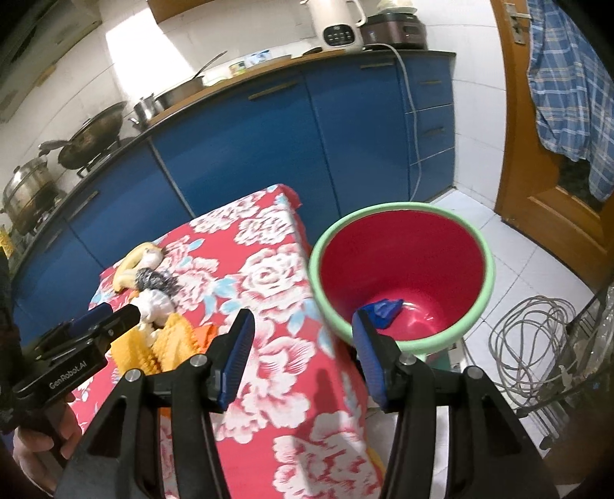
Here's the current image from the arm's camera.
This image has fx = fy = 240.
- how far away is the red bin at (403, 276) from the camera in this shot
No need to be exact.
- In this image, the depth of the red bin at (403, 276) is roughly 44 centimetres.
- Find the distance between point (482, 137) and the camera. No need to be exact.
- Measured from the camera, point (482, 137) is 77 centimetres away.
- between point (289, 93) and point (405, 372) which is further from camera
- Given point (289, 93) and point (405, 372), the farther one from the lens is point (289, 93).
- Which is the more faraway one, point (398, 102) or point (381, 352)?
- In terms of distance to the camera, between point (398, 102) and point (381, 352) the larger belongs to point (398, 102).
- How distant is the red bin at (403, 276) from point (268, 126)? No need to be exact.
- The estimated distance from the red bin at (403, 276) to point (268, 126) is 53 centimetres.
